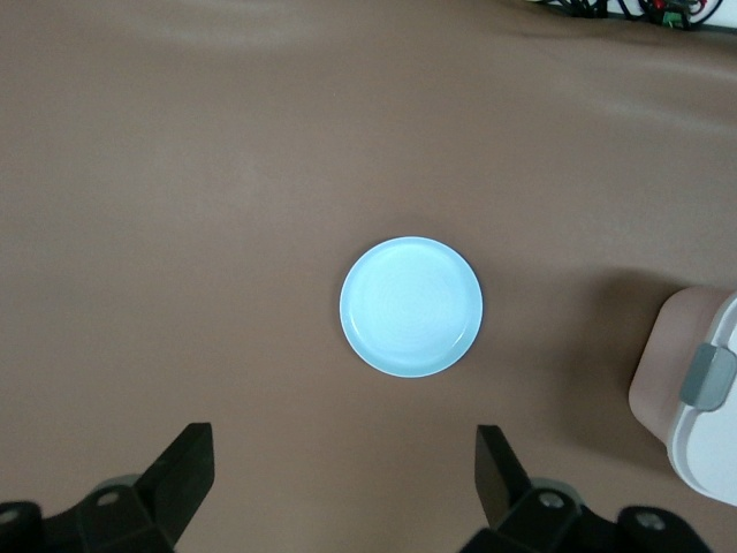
Question: 40 centimetres — is the point at <458, 506> closer than that to the camera?
Answer: no

Question: 25 centimetres — is the point at <146, 500> closer than that to the camera?
Answer: yes

Question: 31 centimetres — is the point at <70, 490> closer than that to the camera?
Answer: no

Question: 80 centimetres — is the point at <504, 22> closer than that to the camera?
Answer: yes

Question: 46 centimetres — is the point at <470, 247> closer than that to the camera?
Answer: no

Question: 150 centimetres — is the point at <455, 375> closer than that to the camera?
Answer: yes

Question: Find the real distance, not the image one, between the point at <458, 506> and the point at <504, 22>. Use cm. No need to be exact. Say it as you would aloud.
Answer: sixty-five centimetres

